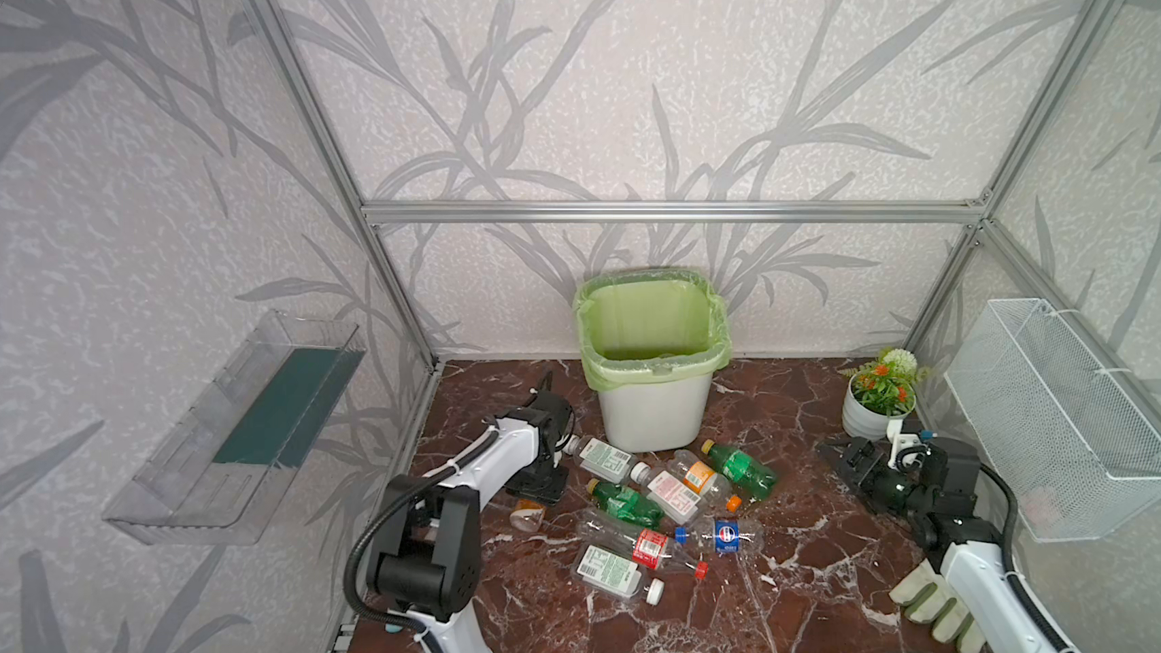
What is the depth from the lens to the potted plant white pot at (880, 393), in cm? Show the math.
Edges: (844, 426), (917, 360)
True size ~ 19.4 cm
Size in pixels = sqrt((917 - 844)**2 + (426 - 360)**2) = 98 px
Focal length ~ 500 px
Distance from the camera = focal length * true size / size in pixels = 500 * 19.4 / 98 = 99.0 cm
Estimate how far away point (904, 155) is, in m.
0.921
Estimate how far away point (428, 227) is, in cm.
101.2
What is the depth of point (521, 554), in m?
0.920
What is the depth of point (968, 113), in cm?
85.9
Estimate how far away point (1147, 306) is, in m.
0.686
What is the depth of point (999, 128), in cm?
87.8
